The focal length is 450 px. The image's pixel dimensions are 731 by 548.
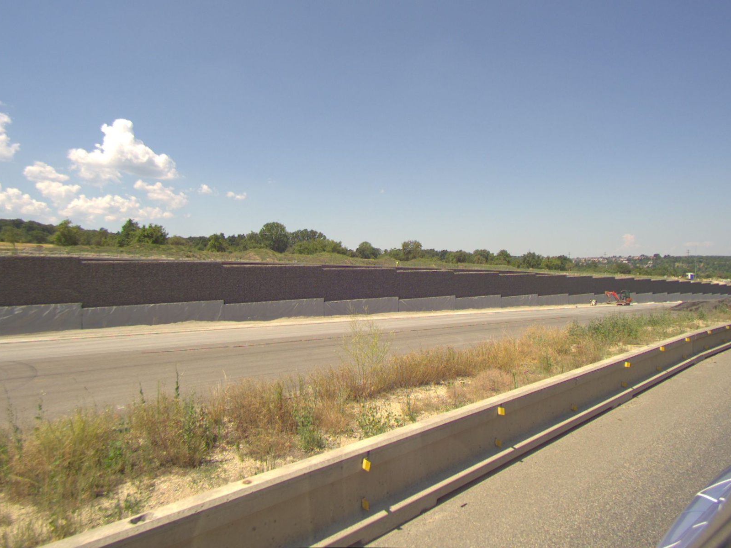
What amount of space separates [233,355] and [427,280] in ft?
118

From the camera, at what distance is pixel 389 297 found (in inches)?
1898

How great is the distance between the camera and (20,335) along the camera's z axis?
2459cm

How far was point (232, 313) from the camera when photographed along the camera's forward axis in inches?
1438

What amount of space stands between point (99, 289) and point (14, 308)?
4.86 meters

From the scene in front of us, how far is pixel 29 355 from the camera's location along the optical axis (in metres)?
18.8

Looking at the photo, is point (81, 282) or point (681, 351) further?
point (81, 282)

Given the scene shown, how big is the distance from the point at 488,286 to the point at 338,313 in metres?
27.5

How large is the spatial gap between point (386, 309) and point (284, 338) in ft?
78.7

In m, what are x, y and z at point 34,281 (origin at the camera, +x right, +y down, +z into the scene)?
(-20.96, 0.44, 27.97)

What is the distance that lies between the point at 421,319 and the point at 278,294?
12.6 meters

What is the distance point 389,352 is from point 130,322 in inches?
821

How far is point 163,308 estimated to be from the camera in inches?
1297

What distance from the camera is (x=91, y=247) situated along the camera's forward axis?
7649 cm

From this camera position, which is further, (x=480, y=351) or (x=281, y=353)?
(x=281, y=353)

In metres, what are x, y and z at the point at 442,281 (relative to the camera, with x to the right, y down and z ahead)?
(9.05, 0.92, 54.31)

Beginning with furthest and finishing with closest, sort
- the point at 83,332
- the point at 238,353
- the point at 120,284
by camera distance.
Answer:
the point at 120,284 → the point at 83,332 → the point at 238,353

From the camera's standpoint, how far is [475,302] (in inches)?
2299

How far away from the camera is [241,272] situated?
37280 millimetres

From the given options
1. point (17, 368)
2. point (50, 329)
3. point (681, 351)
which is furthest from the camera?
point (50, 329)

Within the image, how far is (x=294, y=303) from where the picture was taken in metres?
40.4

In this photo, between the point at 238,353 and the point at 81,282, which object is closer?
the point at 238,353

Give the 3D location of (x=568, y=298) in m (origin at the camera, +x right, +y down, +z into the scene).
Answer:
(32.91, 3.80, 75.00)
